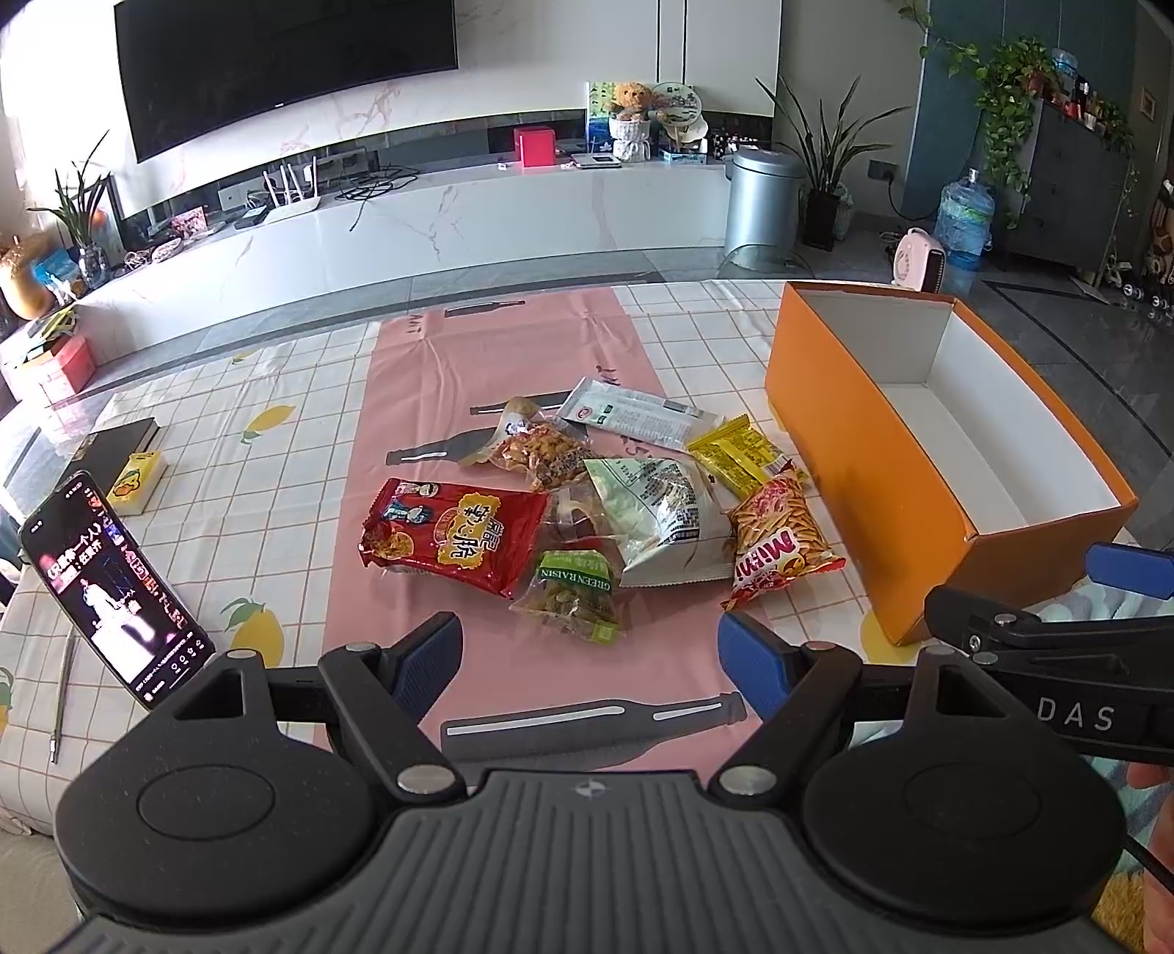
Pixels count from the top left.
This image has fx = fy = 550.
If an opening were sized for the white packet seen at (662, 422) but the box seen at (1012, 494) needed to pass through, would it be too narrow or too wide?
Too narrow.

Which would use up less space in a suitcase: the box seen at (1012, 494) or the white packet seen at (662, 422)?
The white packet.

